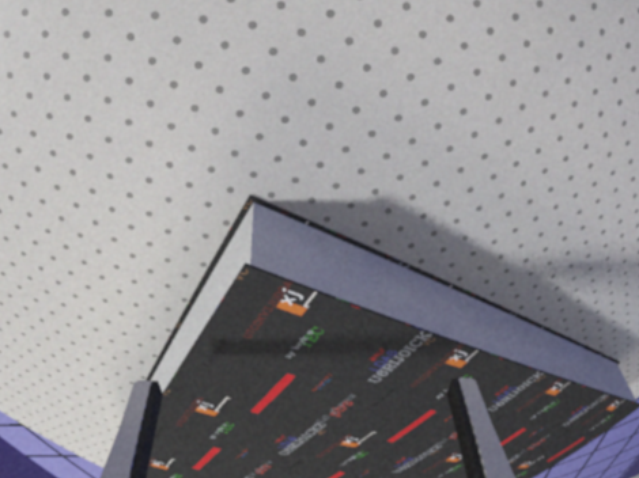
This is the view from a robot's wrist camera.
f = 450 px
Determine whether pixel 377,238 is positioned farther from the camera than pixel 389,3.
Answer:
Yes.
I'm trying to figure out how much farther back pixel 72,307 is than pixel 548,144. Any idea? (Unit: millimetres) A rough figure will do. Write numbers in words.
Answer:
Twenty-six millimetres.
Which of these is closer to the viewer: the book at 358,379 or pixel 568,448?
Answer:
The book at 358,379.
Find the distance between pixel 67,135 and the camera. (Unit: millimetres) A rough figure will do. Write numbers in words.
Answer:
One hundred twelve millimetres.
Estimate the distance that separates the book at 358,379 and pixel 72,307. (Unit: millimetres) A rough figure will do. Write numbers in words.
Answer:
One hundred ten millimetres.
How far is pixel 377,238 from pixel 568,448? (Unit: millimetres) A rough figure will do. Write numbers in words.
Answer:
One hundred eighty-three millimetres.
